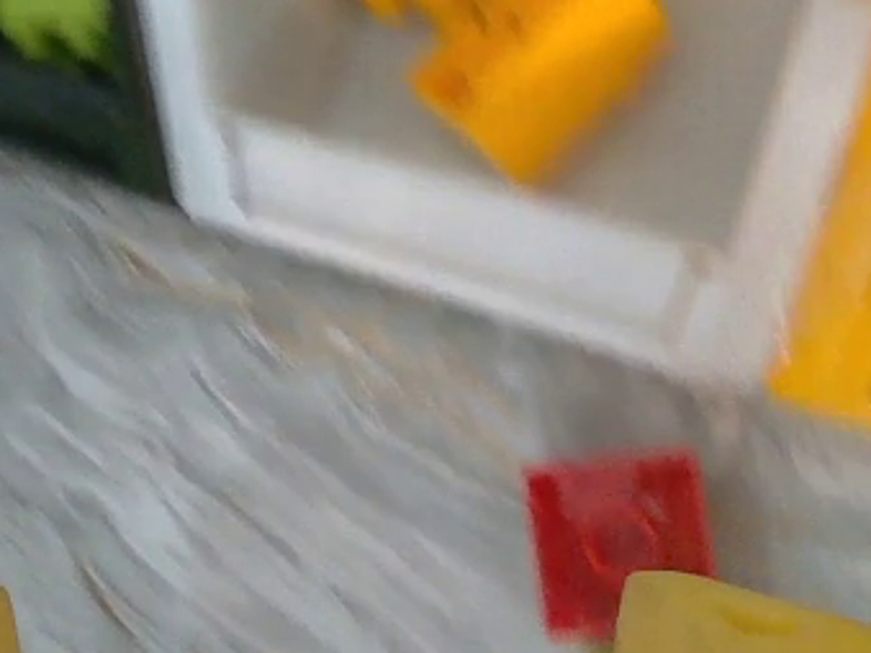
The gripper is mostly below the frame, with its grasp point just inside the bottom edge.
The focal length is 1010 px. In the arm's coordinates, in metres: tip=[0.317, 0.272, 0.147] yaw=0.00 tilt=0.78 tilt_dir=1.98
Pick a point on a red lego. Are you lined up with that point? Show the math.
Red lego: pixel (615, 518)
Spot straight below the gripper: (524, 567)
Gap right in the image ≈ 0.017 m
Gap up in the image ≈ 0.009 m
Image right, in the arm's axes = (cos(yaw), sin(yaw)) = (cos(0.00), sin(0.00)) = (1.000, 0.000)
Image up, in the arm's axes = (-sin(yaw), cos(yaw)) = (0.000, 1.000)
Move = gap right · image right + gap up · image up = 0.017 · (1.000, 0.000) + 0.009 · (0.000, 1.000) = (0.017, 0.009) m
Target = tip + move = (0.317, 0.272) + (0.017, 0.009) = (0.334, 0.281) m
Length of the move = √(0.017² + 0.009²) = 0.019 m
Lined up (within 0.02 m)? 0.019 < 0.02, so yes
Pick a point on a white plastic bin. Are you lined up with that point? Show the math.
White plastic bin: pixel (659, 258)
Spot straight below the gripper: (524, 567)
Gap right in the image ≈ 0.030 m
Gap up in the image ≈ 0.052 m
Image right, in the arm's axes = (cos(yaw), sin(yaw)) = (cos(0.00), sin(0.00)) = (1.000, 0.000)
Image up, in the arm's axes = (-sin(yaw), cos(yaw)) = (0.000, 1.000)
Move = gap right · image right + gap up · image up = 0.030 · (1.000, 0.000) + 0.052 · (0.000, 1.000) = (0.030, 0.052) m
Target = tip + move = (0.317, 0.272) + (0.030, 0.052) = (0.347, 0.324) m
Length of the move = √(0.030² + 0.052²) = 0.060 m
Lined up (within 0.02 m)? 0.060 ≥ 0.02, so no
